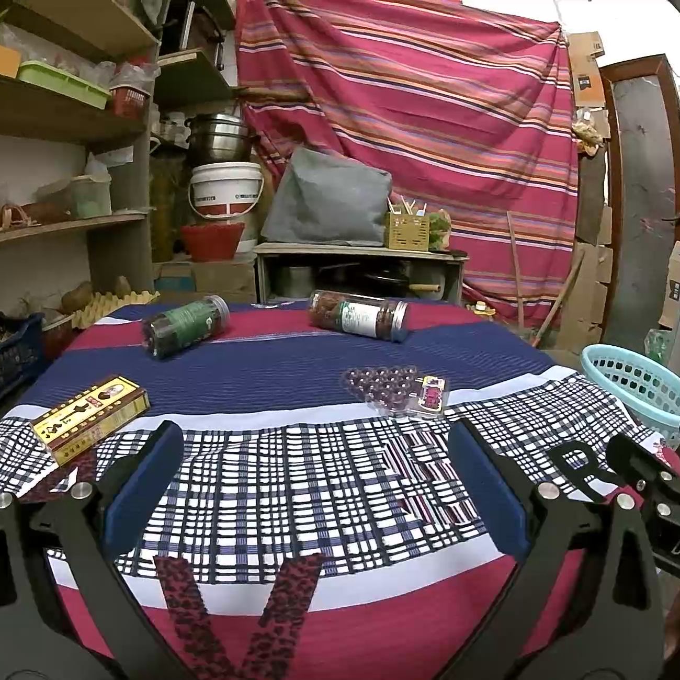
How wide do my fingers need to spread to hold the green-labelled jar located at (184, 325)? Reply in plain English. Answer: It's about 0.058 m across.
Quick one: depth of the green-labelled jar located at (184, 325)? Reply in plain English. Answer: Maybe 0.410 m.
Judging from the image, how far is the striped curtain located at (419, 131) from the green-labelled jar located at (184, 325)? Reply in plain English. Answer: About 1.416 m.
Give the depth of the yellow box located at (91, 417) relative to the camera. Reply in plain English. Answer: It's 0.234 m away.
What's the z-distance of the cloth-covered table located at (315, 497) from the camera? Reply in plain English. Answer: About 0.199 m.
